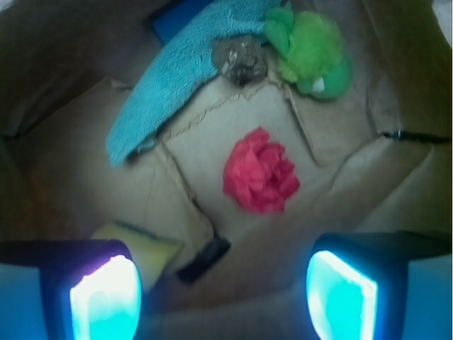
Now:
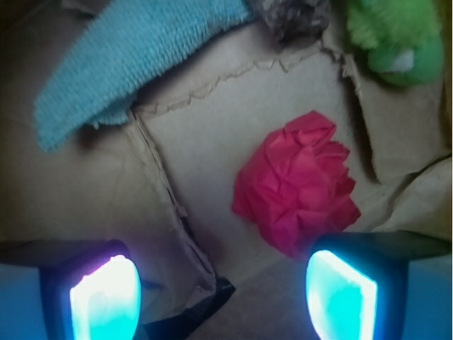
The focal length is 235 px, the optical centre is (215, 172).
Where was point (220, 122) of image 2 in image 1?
[210, 137]
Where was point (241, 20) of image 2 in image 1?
[214, 74]
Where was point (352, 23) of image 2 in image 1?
[280, 68]
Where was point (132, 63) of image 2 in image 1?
[155, 113]
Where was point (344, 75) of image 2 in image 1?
[285, 97]
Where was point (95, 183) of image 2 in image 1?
[138, 182]
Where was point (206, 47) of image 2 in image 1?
[196, 93]
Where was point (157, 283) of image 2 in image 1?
[181, 240]
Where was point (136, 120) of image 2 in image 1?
[159, 142]
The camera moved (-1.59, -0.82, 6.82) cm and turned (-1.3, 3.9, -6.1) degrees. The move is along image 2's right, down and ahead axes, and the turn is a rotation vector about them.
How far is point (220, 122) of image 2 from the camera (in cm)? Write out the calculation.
Same point in image 1: (210, 137)
Lens distortion: small
Without the rotation = (210, 137) rotated by (1.3, -3.9, 6.1) degrees = (198, 130)
Shift in x = 198 - 220 = -22 px
Pixels from centre = 198 - 215 = -17 px
Depth = (focal length * move right - pixels from centre * move ahead) / shift = (235 * (-1.59) - (-17) * 6.82) / (-22) = (-373.65 - (-115.94)) / (-22) = -257.71 / (-22) = 11.7 cm
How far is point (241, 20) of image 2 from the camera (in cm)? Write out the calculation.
Same point in image 1: (214, 74)
Lens distortion: too large to triangulate
Depth: about 10.0 cm
